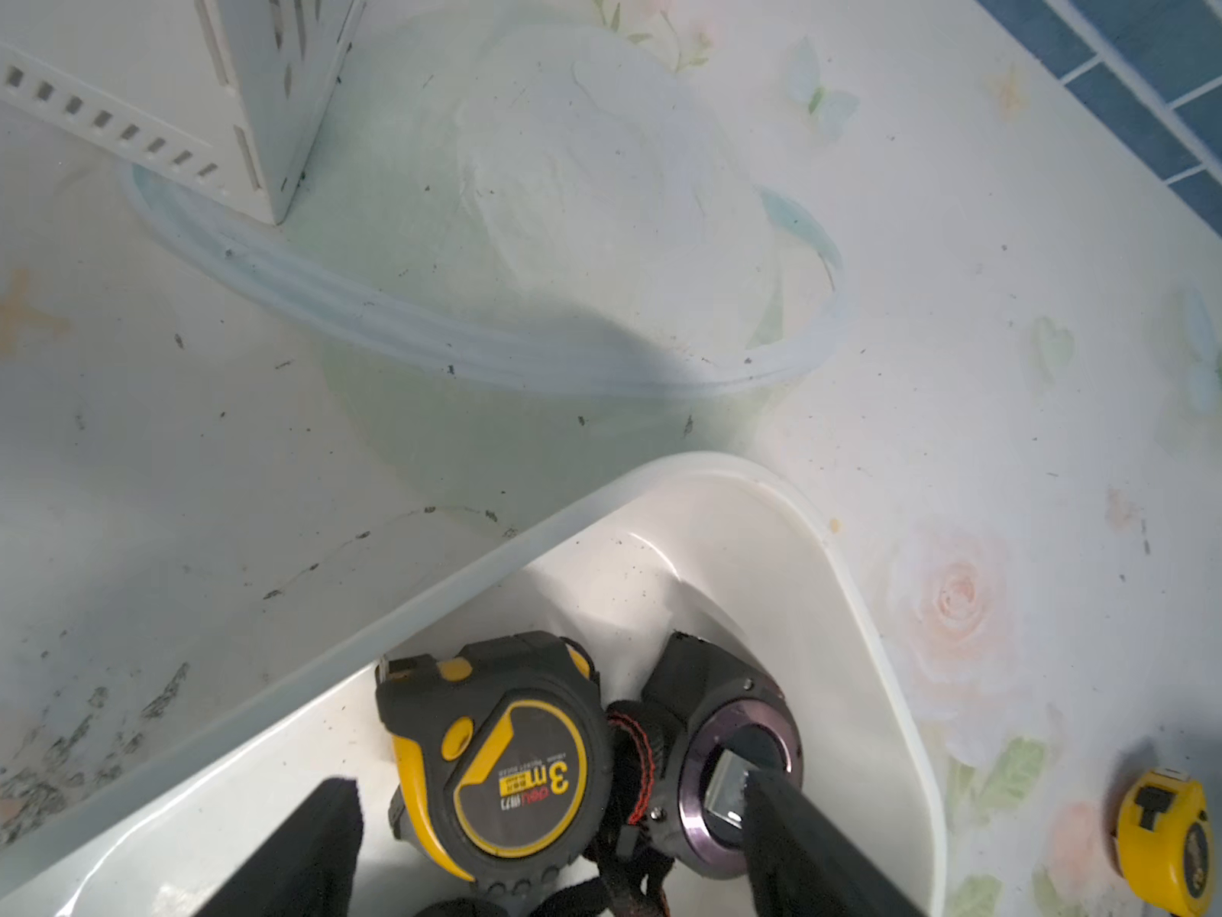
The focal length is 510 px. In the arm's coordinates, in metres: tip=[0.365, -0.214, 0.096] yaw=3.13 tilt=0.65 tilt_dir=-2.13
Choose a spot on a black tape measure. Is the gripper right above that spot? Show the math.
Black tape measure: at (493, 717)
Going straight down, the gripper lands at: (484, 700)
Offset right in the picture ≈ 0.002 m
Offset up in the picture ≈ -0.004 m
Picture right, in the arm's axes = (cos(yaw), sin(yaw)) = (cos(3.13), sin(3.13)) = (-1.000, 0.012)
Picture up, in the arm's axes = (-sin(yaw), cos(yaw)) = (-0.012, -1.000)
Move = offset right × picture right + offset up × picture up = 0.002 × (-1.000, 0.012) + (-0.004) × (-0.012, -1.000) = (-0.002, 0.004) m
Goal = tip + move = (0.365, -0.214) + (-0.002, 0.004) = (0.363, -0.210) m
Length of the move = √((-0.002)² + 0.004²) = 0.004 m
Lined up (within 0.02 m)? 0.004 < 0.02, so yes
